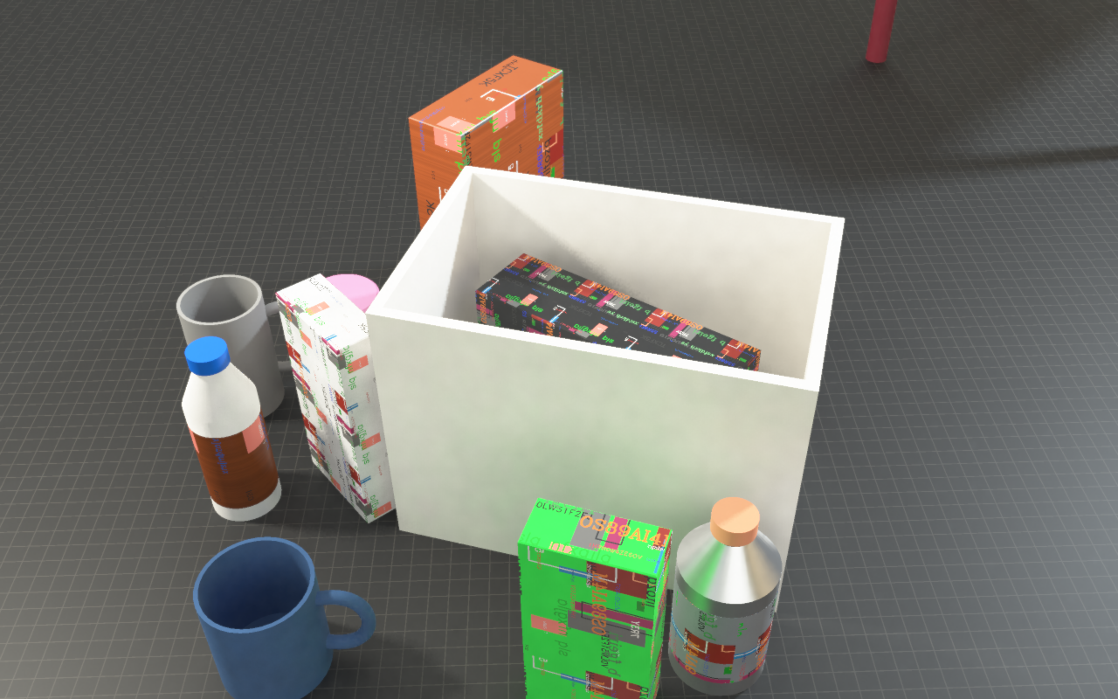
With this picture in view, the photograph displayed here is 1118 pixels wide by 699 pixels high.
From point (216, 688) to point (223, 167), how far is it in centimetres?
73.5

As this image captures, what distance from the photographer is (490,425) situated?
763 mm

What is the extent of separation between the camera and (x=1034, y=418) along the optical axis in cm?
96.1

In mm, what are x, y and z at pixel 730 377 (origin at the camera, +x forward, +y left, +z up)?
(675, -107, -17)

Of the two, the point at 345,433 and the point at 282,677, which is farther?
the point at 345,433

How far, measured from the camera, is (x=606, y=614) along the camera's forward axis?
2.161ft

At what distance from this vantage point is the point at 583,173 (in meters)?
1.291

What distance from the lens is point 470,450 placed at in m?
0.786

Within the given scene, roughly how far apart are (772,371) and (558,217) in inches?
8.73

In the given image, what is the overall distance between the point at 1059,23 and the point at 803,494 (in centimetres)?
107.8

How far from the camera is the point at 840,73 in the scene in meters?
1.486

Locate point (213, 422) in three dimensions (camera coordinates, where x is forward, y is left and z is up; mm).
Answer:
(808, 257, -54)

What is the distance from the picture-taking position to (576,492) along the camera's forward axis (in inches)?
30.79

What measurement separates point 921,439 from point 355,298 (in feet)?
1.644

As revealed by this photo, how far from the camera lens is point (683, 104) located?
1.423m

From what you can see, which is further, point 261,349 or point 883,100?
point 883,100

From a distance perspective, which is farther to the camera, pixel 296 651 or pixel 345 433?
pixel 345 433

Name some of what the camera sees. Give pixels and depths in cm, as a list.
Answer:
- bottle (229, 433): 81.8 cm
